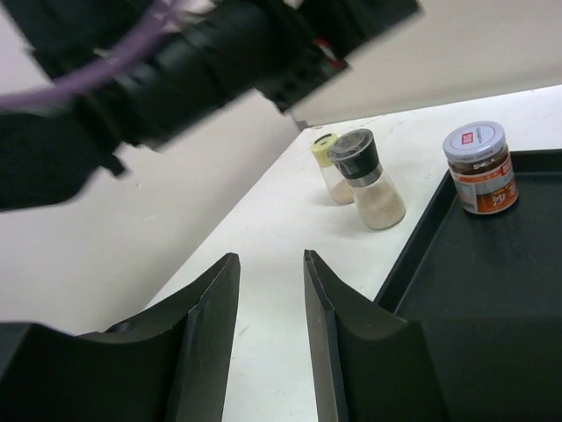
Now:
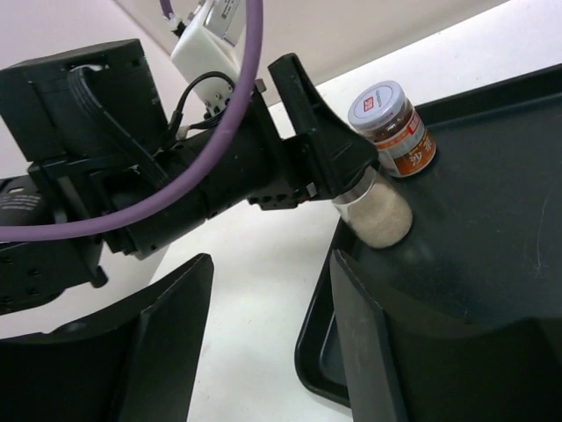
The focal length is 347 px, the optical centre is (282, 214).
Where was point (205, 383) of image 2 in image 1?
[239, 360]
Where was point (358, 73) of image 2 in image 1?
[440, 110]
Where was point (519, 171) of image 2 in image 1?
out of view
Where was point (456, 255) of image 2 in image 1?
[527, 296]
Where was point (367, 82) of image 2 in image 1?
[449, 120]
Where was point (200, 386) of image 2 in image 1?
[234, 362]
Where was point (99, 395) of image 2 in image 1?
on the gripper
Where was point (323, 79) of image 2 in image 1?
[400, 108]
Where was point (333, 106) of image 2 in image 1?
[409, 135]
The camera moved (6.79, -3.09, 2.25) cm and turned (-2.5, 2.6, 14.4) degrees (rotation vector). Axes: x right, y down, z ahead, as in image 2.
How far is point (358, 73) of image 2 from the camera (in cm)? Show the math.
Match in image 1: (440, 110)
Lens distortion: small
With the camera's turn undone = (440, 110) rotated by (2.5, -2.6, -14.4) degrees = (392, 61)
Parallax in x = 392 − 358 = 34 px
Pixels from centre = 392 − 282 = 110 px
Depth = (focal length × move right − pixels from centre × move ahead) / parallax = (347 × 6.79 − 110 × 2.25) / 34 = (2356.13 − 247.5) / 34 = 2108.63 / 34 = 62.0 cm
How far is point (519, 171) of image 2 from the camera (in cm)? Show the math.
Match in image 1: out of view, so can't triangulate
Depth by eye ≈ 31.3 cm
